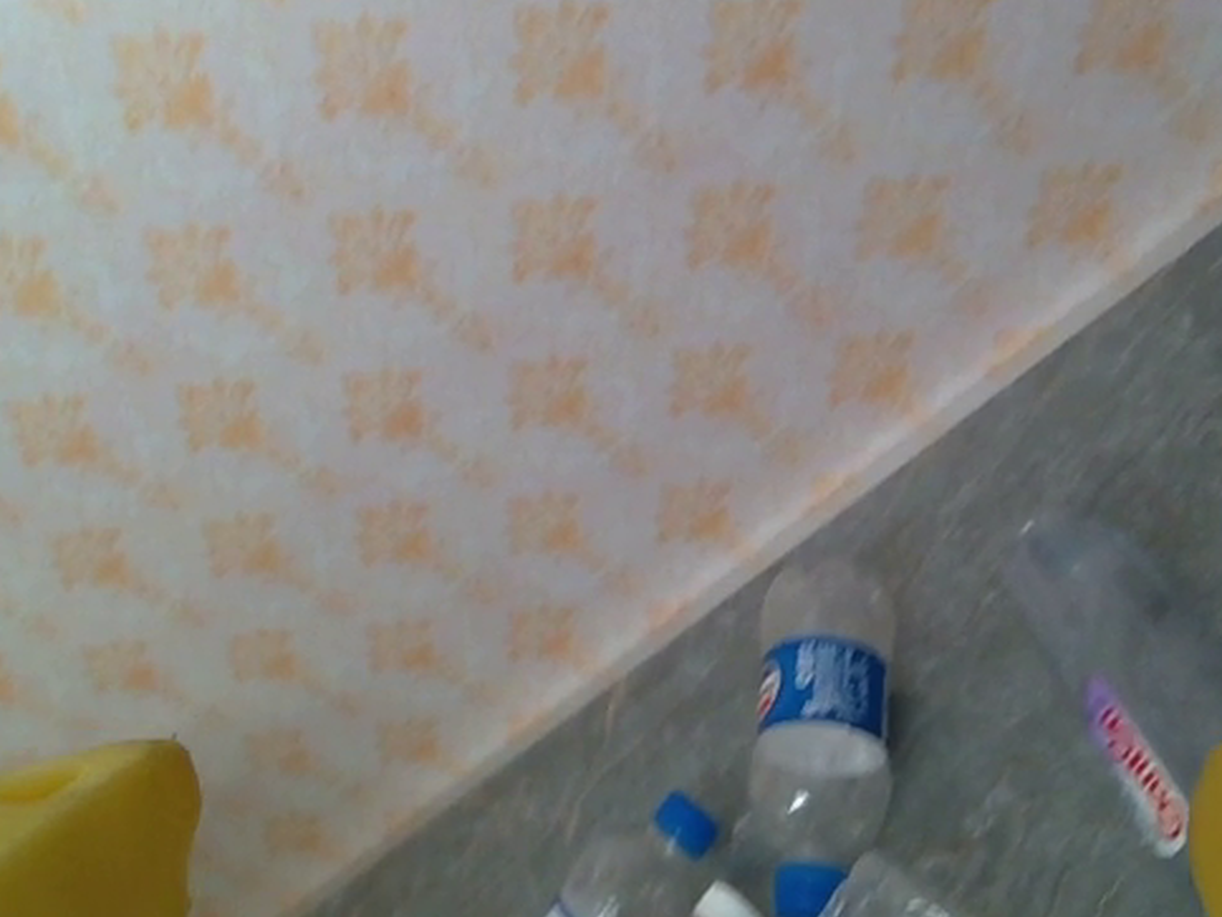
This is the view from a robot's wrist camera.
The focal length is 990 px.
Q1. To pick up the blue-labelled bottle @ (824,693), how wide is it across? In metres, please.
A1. Just about 0.057m.

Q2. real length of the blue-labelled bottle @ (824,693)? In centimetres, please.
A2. I'd put the blue-labelled bottle @ (824,693) at 13.3cm.

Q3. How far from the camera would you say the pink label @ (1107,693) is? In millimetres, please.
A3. The camera is 331mm from the pink label @ (1107,693).

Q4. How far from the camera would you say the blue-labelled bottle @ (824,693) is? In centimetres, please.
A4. 42.7cm.

